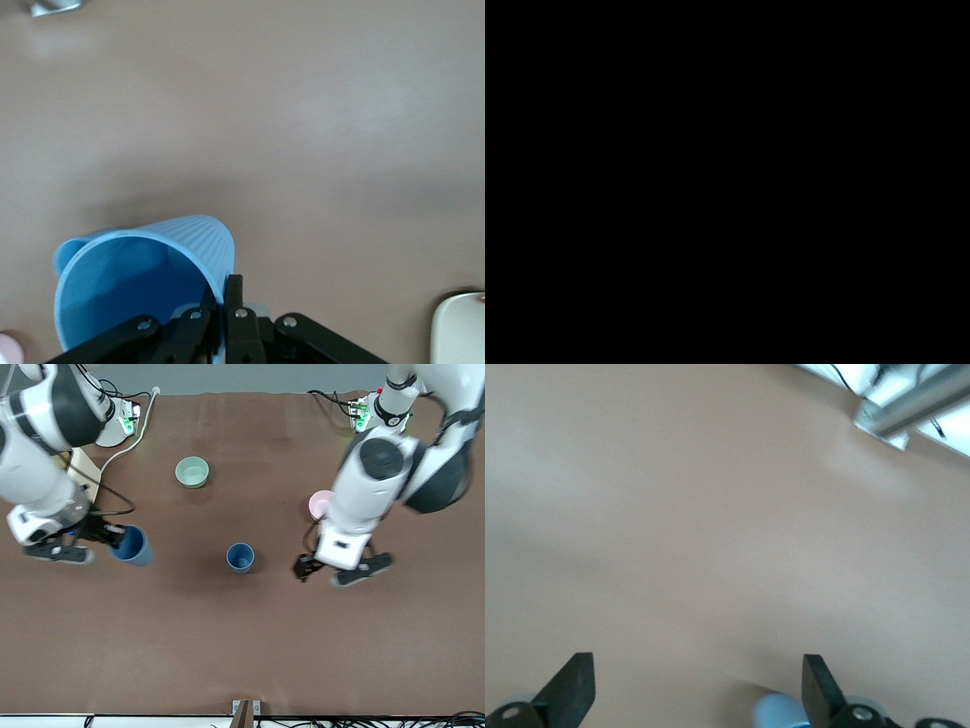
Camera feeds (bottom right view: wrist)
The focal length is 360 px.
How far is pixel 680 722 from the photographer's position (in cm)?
45.9

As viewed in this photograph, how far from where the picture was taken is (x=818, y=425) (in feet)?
1.577

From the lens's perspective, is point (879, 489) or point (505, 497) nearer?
point (505, 497)

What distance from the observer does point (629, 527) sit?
1.465 ft

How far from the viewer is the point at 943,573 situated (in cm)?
50.9

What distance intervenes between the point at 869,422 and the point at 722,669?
379mm

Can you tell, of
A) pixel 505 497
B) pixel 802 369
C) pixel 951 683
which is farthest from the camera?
pixel 951 683

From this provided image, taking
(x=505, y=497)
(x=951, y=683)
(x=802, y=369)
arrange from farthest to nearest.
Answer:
1. (x=951, y=683)
2. (x=802, y=369)
3. (x=505, y=497)

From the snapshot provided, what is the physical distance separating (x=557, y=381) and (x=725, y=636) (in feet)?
1.273

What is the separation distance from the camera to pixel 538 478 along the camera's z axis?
1.409 feet

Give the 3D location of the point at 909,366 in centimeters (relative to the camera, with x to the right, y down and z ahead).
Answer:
(22.6, -22.4, 43.9)

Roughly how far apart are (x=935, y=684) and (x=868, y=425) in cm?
37.6

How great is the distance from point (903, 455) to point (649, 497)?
35.6cm

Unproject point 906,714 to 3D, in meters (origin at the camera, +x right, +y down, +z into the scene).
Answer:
(0.252, 0.236, 0.504)

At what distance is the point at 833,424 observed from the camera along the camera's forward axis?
48.3cm

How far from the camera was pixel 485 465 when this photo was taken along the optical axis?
0.420 m

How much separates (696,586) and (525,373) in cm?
33.8

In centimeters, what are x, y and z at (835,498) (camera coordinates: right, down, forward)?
(14.6, -6.4, 48.5)

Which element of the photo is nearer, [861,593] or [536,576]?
[536,576]

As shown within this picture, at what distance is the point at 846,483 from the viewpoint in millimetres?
488

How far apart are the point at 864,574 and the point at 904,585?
62 millimetres

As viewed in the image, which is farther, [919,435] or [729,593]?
[919,435]

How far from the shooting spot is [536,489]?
1.407 feet
